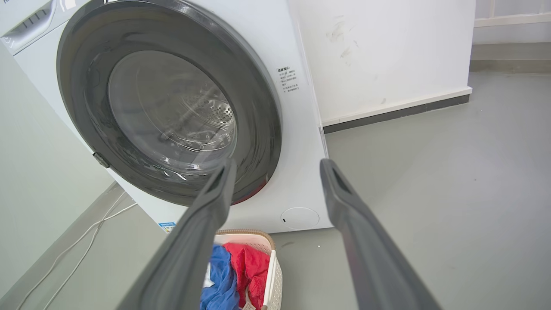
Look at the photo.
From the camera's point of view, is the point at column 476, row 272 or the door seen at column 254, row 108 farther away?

The point at column 476, row 272.

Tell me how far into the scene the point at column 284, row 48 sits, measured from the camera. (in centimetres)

36.4 centimetres.

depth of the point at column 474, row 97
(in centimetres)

96.7 centimetres.

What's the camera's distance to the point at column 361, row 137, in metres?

1.008 metres.

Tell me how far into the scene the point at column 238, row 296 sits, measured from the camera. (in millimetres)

507 millimetres.

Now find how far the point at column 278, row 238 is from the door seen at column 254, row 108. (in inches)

19.3 inches.

